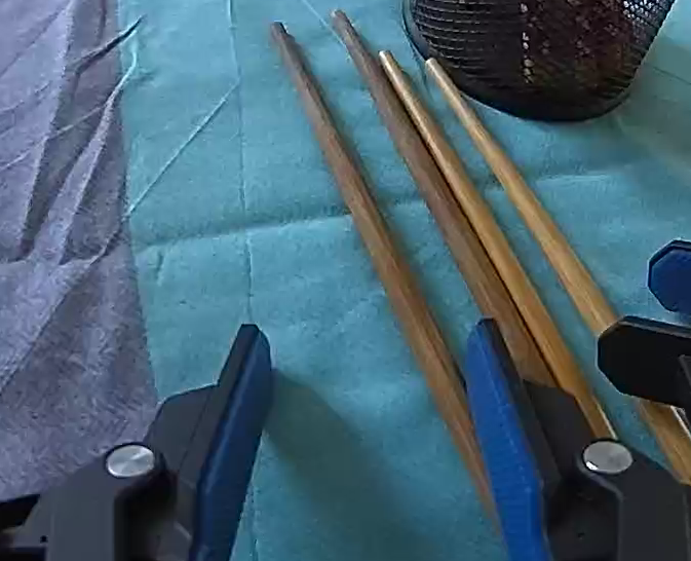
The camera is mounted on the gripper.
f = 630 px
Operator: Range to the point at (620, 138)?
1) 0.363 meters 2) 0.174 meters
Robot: 2) 0.174 meters
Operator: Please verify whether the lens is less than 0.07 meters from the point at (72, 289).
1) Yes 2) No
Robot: 2) No
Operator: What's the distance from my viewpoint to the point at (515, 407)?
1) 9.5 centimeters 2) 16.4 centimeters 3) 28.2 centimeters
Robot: 1) 9.5 centimeters
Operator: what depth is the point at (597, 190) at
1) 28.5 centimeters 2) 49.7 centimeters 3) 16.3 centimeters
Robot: 3) 16.3 centimeters
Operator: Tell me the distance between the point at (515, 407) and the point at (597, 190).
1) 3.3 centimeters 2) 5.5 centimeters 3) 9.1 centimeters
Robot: 3) 9.1 centimeters
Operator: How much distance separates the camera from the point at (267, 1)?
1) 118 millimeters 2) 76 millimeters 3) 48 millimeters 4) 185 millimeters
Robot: 4) 185 millimeters
